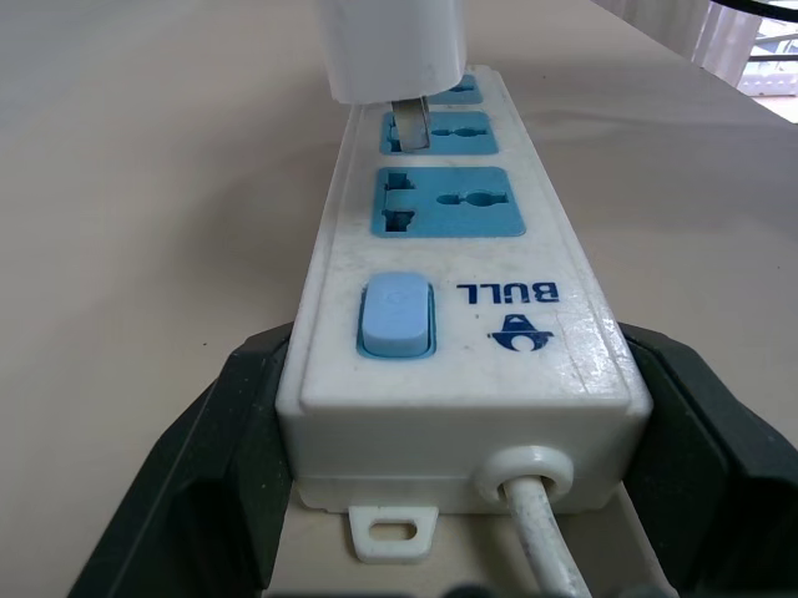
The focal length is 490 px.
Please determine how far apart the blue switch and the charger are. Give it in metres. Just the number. 0.040
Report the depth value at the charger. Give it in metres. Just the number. 0.073
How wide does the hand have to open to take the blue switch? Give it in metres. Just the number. 0.012
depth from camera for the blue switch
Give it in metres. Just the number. 0.078
